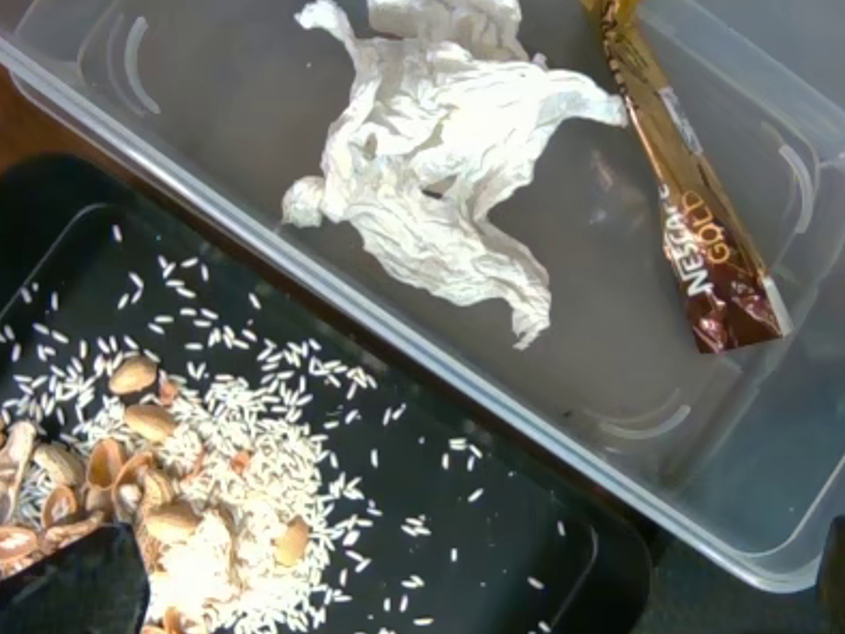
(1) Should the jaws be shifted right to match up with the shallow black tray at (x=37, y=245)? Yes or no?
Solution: no
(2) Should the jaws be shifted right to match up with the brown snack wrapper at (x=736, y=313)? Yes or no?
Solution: yes
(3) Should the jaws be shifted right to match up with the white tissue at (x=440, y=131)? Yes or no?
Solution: no
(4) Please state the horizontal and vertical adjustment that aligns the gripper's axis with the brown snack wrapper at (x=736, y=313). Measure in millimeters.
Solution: You'd move 97 mm right and 47 mm down.
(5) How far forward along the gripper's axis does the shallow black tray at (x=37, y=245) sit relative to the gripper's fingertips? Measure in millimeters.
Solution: Around 180 mm forward.
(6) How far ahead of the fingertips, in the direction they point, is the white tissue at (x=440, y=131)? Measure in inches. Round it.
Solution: Roughly 7 in ahead of the tips.
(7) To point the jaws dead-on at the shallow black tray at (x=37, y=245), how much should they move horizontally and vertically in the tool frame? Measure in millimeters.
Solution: The gripper should go 174 mm left and 22 mm down.
